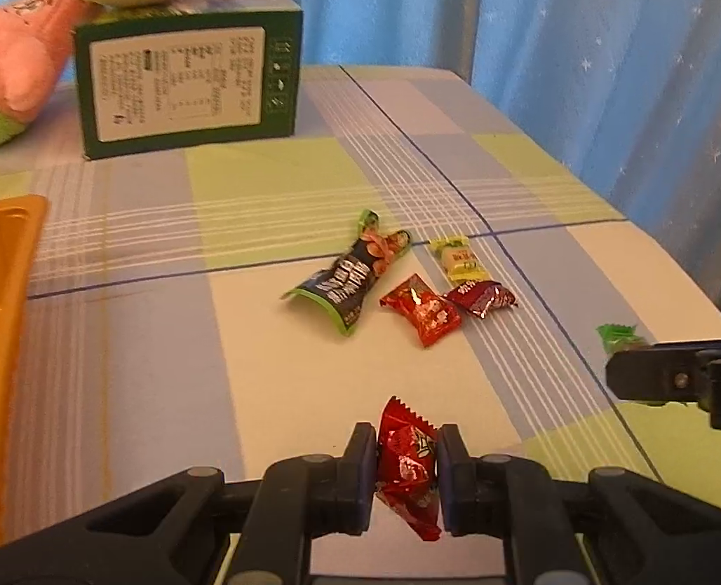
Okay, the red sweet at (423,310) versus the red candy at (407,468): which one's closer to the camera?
The red candy is nearer the lens.
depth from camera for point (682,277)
About 0.406 m.
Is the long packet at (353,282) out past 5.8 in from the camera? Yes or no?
Yes.
